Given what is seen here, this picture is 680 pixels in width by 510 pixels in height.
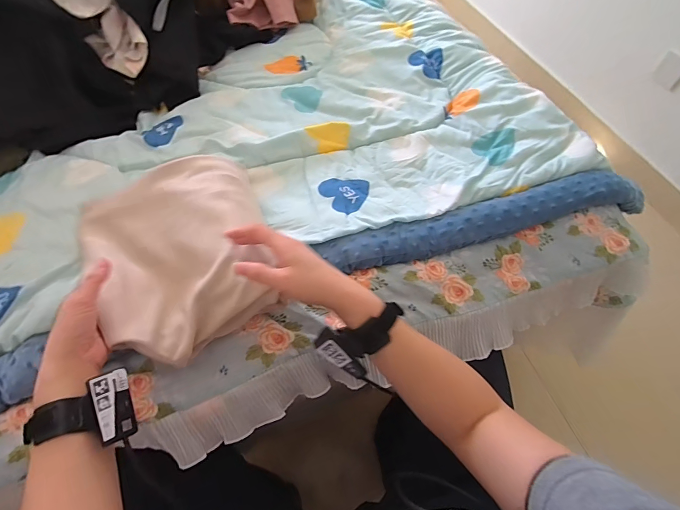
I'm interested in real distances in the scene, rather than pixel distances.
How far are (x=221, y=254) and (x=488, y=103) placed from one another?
57.3 centimetres

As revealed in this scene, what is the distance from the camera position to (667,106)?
1.21 metres

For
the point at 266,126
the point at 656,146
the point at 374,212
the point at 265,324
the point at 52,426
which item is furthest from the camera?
the point at 656,146

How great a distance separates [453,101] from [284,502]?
79.9 cm

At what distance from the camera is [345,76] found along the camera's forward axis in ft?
2.52

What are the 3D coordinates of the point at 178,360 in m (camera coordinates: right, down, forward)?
(-0.208, 0.136, 0.465)

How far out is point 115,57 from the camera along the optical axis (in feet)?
2.33

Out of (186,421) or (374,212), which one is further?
(374,212)

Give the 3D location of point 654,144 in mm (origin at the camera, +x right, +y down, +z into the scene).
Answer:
(1146, -402, 1316)

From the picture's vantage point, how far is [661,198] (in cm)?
118.0

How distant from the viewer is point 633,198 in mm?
637

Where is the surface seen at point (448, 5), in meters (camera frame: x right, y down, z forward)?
(0.620, -1.430, 2.070)

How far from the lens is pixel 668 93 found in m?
1.18

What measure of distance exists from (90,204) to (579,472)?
68.1 centimetres

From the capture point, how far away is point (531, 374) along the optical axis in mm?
979

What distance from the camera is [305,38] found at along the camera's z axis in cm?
87.2

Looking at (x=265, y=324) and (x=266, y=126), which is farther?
(x=266, y=126)

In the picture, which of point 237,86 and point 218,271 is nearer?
point 218,271

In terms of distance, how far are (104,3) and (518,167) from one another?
819mm

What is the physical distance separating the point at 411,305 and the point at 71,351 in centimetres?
43.1

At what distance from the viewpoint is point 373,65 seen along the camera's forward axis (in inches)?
30.36

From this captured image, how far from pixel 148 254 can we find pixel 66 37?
50.6 cm

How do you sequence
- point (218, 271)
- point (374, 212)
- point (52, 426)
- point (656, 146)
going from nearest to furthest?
1. point (52, 426)
2. point (218, 271)
3. point (374, 212)
4. point (656, 146)
